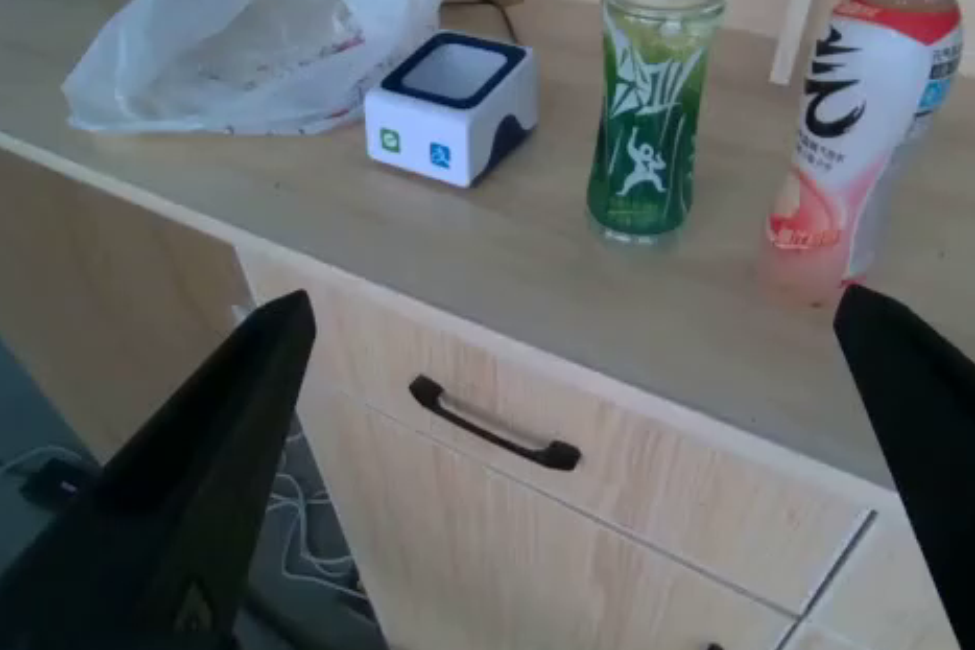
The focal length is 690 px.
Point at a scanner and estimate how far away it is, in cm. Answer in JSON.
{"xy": [454, 105], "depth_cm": 49.1}
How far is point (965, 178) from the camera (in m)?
0.529
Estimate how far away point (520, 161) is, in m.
0.554
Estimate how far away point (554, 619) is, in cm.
69.5
